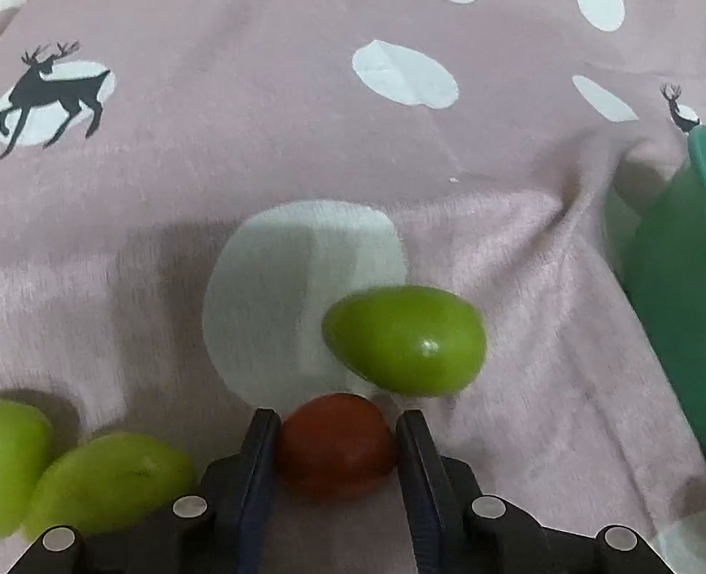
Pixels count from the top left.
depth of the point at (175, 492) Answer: about 3.5 inches
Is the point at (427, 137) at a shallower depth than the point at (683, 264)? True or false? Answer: false
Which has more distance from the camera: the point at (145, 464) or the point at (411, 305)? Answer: the point at (411, 305)
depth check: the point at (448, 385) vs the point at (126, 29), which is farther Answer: the point at (126, 29)
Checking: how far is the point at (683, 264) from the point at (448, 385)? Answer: about 4.2 inches
